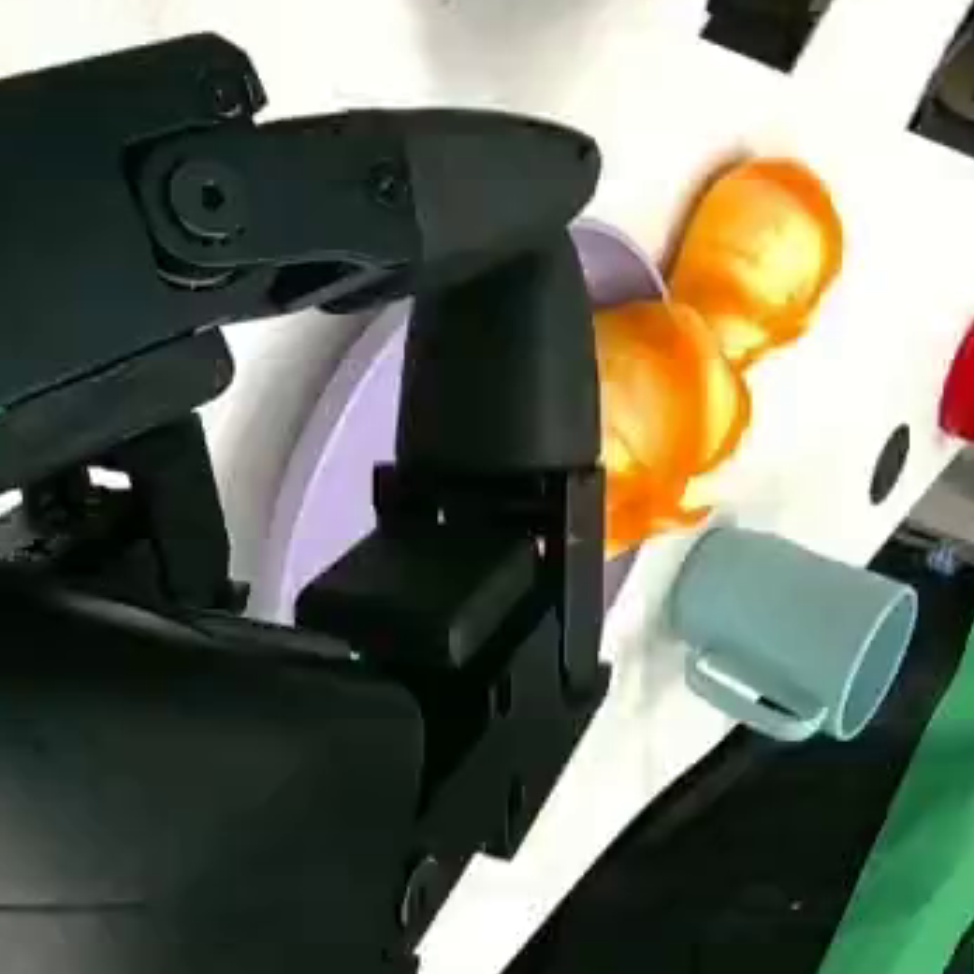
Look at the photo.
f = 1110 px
Want the purple plate at pixel 304,492 farther from the image centre? Push it from which side, left or right?

right

Which side should I shove the teal mug from, right or left, so it slides out of the frame across the more distant side edge?

right

